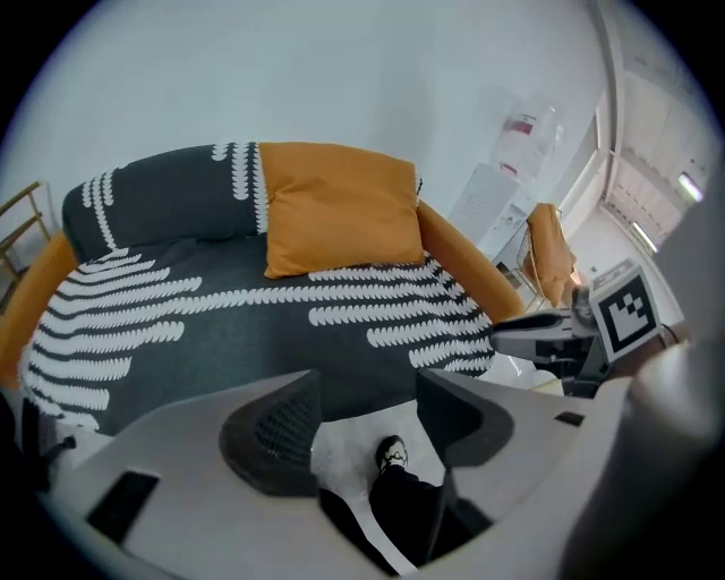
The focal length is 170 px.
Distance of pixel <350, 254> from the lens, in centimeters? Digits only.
44.7

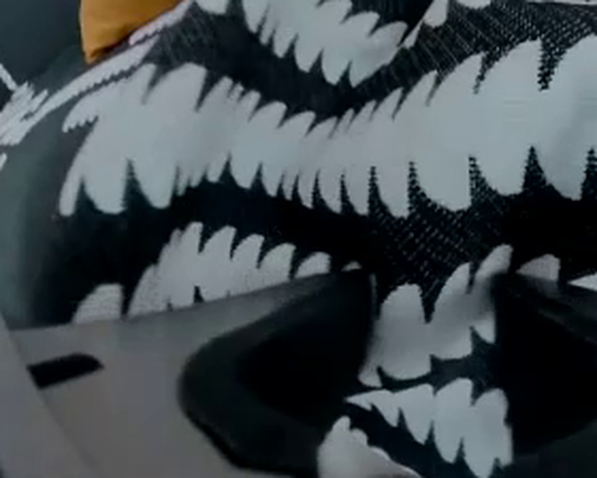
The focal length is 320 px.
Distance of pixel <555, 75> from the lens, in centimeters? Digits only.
5.7

